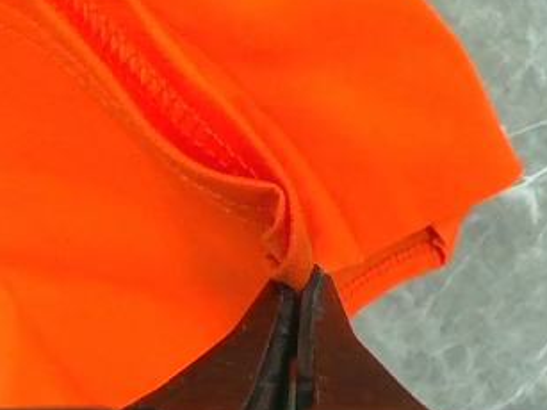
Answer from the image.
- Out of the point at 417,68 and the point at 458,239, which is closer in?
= point at 417,68
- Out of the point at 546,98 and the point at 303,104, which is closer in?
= point at 303,104
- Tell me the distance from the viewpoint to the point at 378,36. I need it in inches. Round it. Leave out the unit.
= 10
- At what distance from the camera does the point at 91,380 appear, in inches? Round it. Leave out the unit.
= 9
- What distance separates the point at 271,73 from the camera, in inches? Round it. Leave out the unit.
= 10
